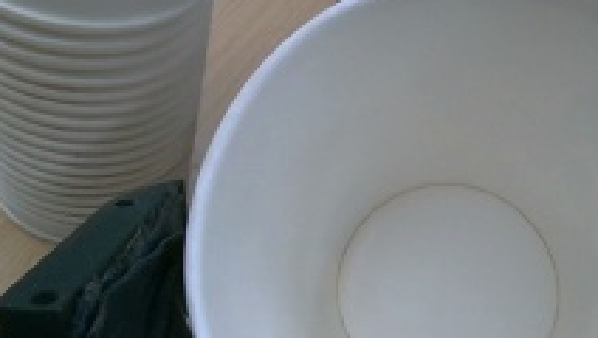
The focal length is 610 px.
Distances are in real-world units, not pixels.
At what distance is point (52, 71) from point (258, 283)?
0.11 meters

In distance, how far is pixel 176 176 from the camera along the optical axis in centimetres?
22.7

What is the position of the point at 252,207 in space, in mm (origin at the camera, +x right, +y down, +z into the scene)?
(-6, 5, 87)

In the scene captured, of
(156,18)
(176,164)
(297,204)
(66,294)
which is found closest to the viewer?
(66,294)

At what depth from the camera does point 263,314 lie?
88 millimetres

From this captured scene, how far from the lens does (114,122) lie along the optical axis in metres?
0.18

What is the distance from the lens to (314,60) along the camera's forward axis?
0.08m

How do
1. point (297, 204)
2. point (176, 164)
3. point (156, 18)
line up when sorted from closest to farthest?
point (297, 204) → point (156, 18) → point (176, 164)

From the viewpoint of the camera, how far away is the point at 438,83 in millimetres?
92

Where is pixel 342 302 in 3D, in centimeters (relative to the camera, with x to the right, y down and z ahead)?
(0.8, 2.5, 11.3)

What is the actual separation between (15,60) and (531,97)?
0.13 metres

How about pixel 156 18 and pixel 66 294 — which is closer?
pixel 66 294

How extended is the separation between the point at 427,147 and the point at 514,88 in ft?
0.06

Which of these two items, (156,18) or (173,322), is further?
(156,18)

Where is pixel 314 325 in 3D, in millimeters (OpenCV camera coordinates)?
(3, 26, 100)

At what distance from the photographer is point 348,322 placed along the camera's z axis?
0.11 metres

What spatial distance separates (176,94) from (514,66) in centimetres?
12.5

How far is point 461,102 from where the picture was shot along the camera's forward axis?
9.4 centimetres

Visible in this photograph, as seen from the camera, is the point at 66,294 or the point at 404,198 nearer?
the point at 66,294

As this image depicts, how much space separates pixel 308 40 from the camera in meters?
0.08

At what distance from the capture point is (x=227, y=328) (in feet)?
0.26

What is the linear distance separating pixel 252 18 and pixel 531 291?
0.842 ft
